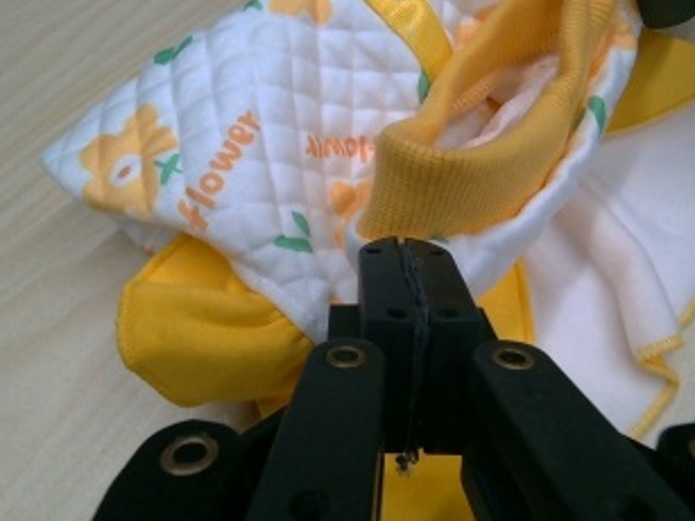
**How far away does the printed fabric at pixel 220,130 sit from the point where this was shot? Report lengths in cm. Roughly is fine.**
That's 12 centimeters.

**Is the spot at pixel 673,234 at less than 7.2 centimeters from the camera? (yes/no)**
no

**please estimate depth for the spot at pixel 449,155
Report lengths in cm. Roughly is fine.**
The depth is 9 centimeters.

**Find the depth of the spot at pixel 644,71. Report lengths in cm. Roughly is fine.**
It's about 20 centimeters away.

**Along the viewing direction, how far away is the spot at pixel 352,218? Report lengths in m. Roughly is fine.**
I'd estimate 0.12 meters.

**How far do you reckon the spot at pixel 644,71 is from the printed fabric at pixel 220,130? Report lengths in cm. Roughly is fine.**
approx 18 centimeters

